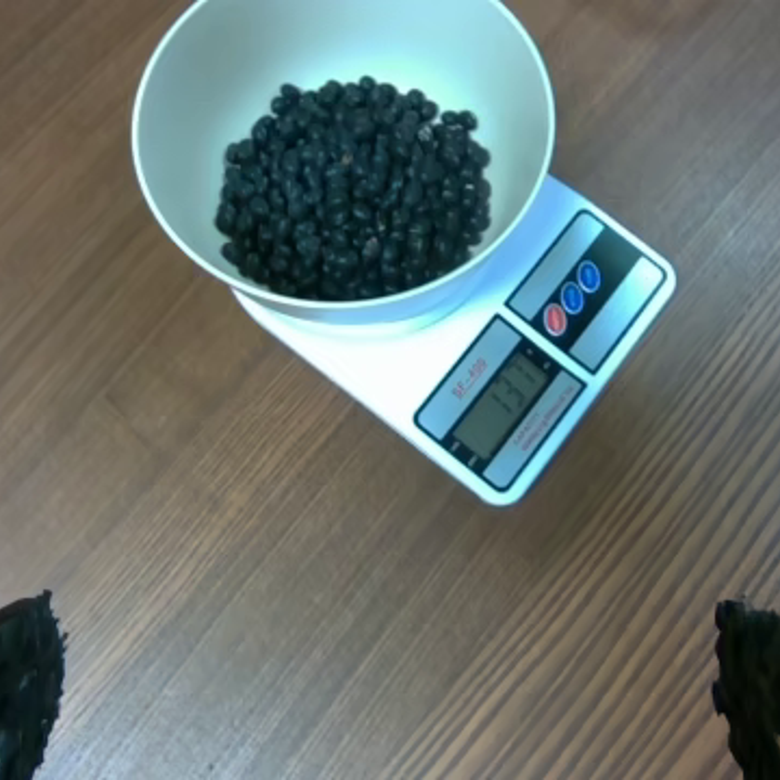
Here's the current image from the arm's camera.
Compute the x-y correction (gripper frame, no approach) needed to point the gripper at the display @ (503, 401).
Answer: 4.7 cm to the right, 7.8 cm down
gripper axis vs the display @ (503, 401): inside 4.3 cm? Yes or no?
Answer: no
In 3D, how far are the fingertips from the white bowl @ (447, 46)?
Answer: 30.1 cm
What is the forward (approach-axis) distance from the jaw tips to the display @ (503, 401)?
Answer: 22.6 cm
